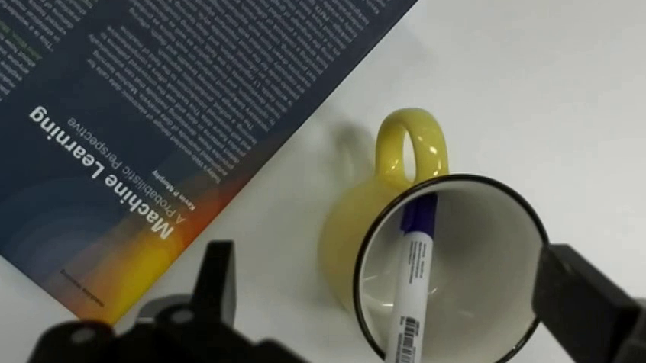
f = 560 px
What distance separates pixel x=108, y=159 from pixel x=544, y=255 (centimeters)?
18.7cm

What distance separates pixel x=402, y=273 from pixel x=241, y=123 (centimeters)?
10.5cm

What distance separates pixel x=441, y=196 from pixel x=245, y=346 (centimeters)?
22.0cm

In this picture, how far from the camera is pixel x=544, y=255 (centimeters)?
15.8cm

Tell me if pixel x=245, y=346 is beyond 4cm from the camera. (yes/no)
Yes

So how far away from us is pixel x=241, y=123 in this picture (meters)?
0.265m

